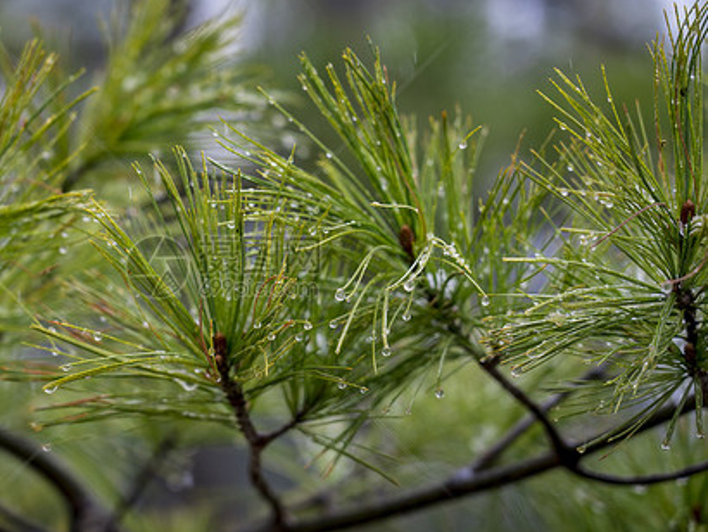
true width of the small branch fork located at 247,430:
2.1 cm
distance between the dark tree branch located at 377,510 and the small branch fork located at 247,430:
10.5 cm
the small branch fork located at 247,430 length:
9.0 cm
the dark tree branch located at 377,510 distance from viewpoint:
65.2 cm
